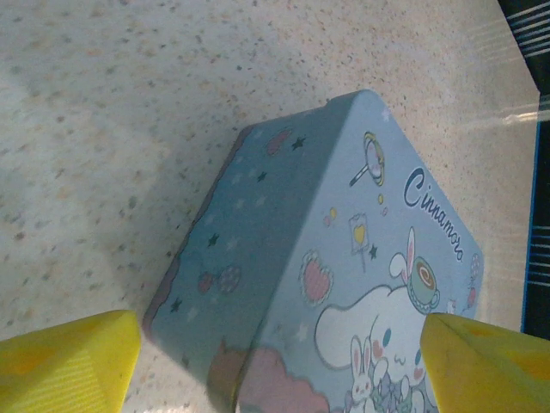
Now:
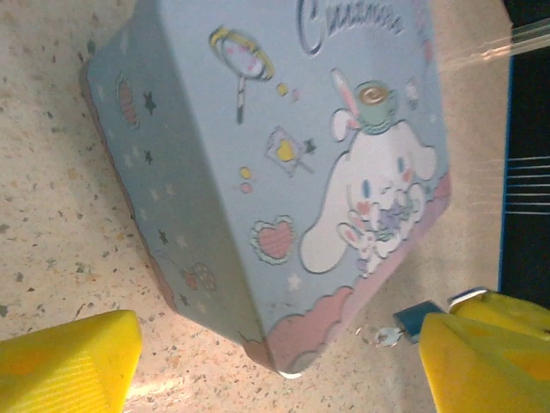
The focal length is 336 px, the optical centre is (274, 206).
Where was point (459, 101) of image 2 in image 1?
[483, 179]
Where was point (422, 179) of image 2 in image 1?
hidden
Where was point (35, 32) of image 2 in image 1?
[84, 199]
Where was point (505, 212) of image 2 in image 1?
[528, 281]
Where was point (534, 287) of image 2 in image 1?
out of view
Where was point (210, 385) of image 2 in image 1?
out of view
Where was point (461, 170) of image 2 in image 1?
[483, 249]
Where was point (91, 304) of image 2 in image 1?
out of view
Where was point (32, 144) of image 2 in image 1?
[70, 304]
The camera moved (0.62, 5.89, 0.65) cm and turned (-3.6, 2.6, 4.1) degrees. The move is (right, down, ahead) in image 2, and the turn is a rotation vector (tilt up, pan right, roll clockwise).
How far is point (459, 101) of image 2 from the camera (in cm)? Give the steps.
In image 1: (483, 179)
Lens distortion: small
With the camera's turn undone = (483, 179) rotated by (3.6, -2.6, -4.1) degrees = (461, 145)
Parallax in y = 145 - 101 = 44 px
Pixels from centre = 145 - 206 = -61 px
Depth = (focal length · move down - pixels from centre · move ahead) / parallax = (336 · 5.89 - (-61) · 0.65) / 44 = (1979.04 - (-39.65)) / 44 = 2018.69 / 44 = 45.9 cm
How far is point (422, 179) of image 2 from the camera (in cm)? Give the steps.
In image 1: hidden, so can't triangulate
Depth by eye ≈ 18.4 cm
